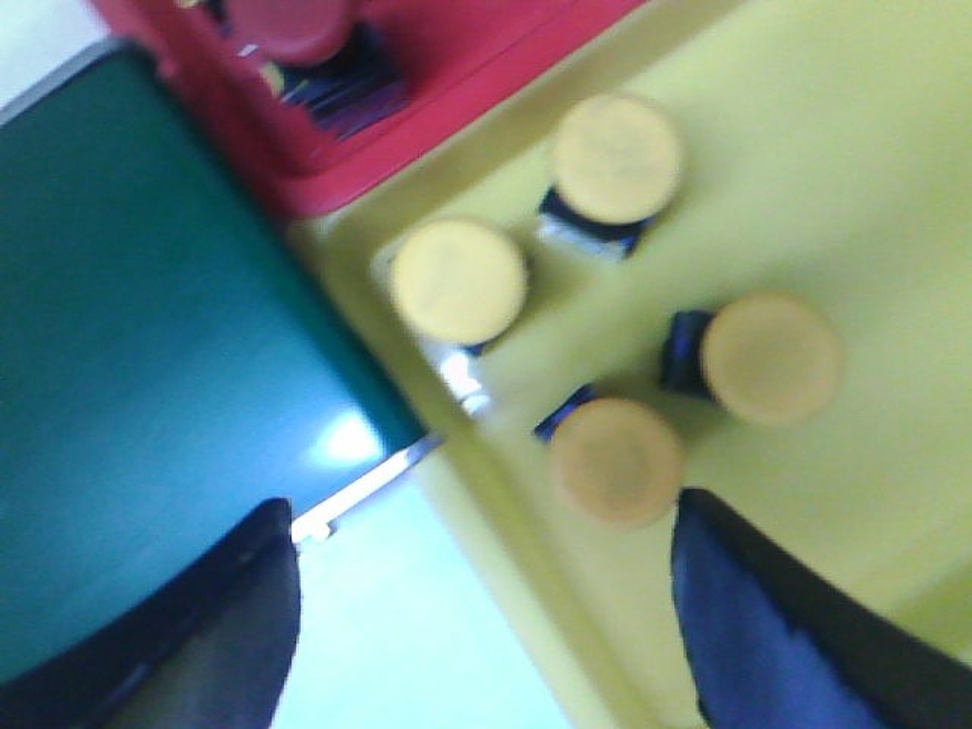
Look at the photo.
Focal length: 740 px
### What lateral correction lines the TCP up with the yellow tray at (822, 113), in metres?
right: 0.127

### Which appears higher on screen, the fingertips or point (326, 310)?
point (326, 310)

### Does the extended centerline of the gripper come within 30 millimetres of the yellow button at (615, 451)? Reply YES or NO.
NO

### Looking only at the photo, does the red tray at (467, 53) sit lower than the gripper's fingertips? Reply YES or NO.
NO

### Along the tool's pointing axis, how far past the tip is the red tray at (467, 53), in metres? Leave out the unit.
0.207

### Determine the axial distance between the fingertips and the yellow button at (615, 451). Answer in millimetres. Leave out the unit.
90

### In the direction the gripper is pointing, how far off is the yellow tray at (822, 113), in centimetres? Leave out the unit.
19.5

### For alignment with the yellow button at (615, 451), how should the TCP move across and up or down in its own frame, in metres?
right: 0.036, down: 0.032

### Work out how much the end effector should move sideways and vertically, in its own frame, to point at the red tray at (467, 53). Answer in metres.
left: 0.007, up: 0.076

